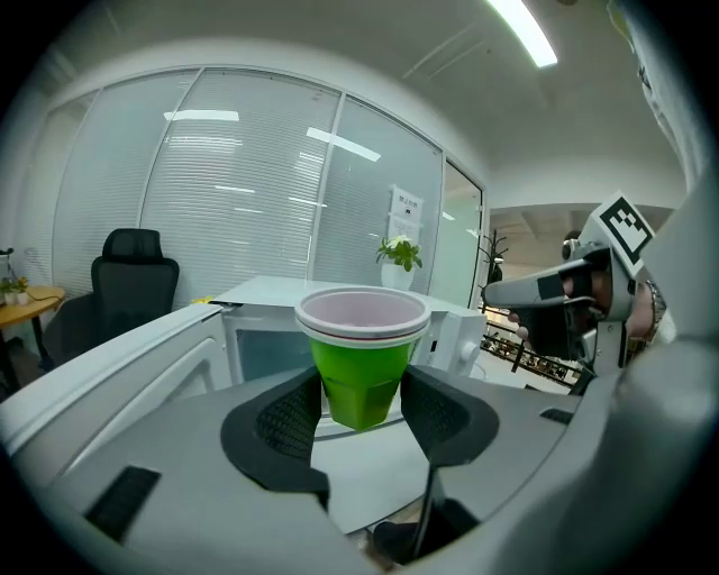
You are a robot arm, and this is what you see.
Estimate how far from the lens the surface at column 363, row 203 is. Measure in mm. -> About 1128 millimetres
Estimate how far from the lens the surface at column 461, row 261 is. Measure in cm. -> About 178.5 centimetres
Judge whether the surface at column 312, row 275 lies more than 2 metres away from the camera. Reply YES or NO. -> NO
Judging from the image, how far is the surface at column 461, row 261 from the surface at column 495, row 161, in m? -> About 1.724 metres
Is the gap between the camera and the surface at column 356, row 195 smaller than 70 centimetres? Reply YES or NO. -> NO
